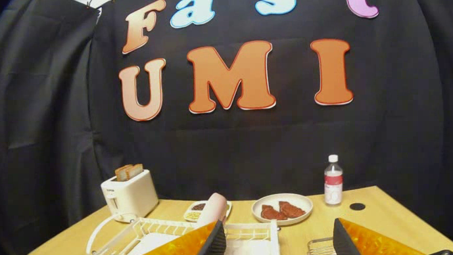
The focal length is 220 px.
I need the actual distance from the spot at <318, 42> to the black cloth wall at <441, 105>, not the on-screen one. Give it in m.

Somewhere around 0.626 m.

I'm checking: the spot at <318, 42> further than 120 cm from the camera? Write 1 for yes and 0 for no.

0

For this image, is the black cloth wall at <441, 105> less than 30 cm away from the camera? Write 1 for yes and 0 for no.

0

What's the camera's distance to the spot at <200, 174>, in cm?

It's about 86.4 cm away.

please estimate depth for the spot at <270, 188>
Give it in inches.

31.2 in from the camera.

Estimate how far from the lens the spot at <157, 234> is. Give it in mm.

526 mm from the camera.

